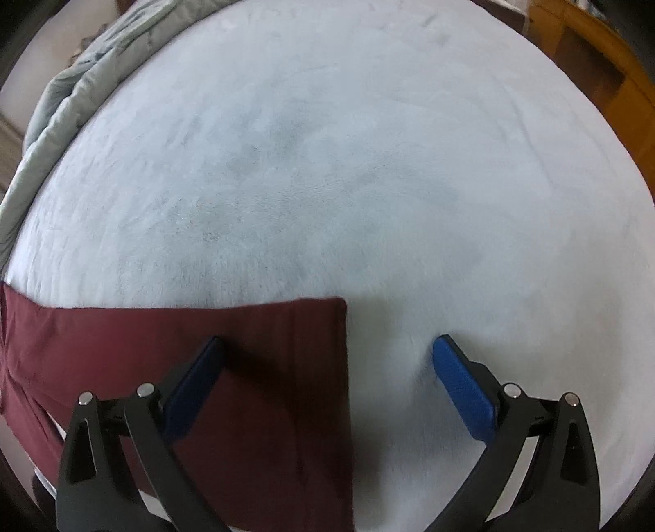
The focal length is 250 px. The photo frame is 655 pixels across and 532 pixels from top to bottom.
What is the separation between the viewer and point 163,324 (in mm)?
123

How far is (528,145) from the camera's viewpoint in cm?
13.3

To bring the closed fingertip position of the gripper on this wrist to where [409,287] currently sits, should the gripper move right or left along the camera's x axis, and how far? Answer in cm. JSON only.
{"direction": "right", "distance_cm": 3.7}

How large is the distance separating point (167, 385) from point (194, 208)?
0.112m

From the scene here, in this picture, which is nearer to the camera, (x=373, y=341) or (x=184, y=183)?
(x=373, y=341)

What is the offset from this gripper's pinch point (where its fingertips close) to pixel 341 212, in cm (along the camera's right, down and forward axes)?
(0.5, -6.7, 0.1)

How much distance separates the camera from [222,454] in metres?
0.100

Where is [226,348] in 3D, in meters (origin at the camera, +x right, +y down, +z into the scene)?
(-0.053, 0.040, 0.115)

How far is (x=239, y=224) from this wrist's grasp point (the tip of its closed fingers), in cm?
8.2

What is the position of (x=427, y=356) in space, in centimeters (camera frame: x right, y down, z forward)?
(4.6, 4.1, 10.8)

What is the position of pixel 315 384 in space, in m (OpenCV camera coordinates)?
(-0.007, 0.053, 0.108)

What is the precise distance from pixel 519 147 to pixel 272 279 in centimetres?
20.0

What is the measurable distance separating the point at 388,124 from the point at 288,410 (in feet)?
0.592

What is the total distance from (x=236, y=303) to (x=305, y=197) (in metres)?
0.068

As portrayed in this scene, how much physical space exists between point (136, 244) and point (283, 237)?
0.116 meters

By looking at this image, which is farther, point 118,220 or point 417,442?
point 118,220

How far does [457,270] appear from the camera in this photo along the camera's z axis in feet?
0.381

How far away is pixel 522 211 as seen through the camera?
120 millimetres

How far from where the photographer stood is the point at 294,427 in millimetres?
103

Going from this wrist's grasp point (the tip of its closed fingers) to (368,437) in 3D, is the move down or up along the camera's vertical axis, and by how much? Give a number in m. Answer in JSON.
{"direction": "down", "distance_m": 0.044}

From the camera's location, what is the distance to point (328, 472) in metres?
0.096

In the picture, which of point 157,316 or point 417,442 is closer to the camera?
point 417,442

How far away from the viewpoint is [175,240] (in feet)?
0.449

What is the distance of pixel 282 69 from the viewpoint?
7.35 inches

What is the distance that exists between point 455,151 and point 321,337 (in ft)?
0.458
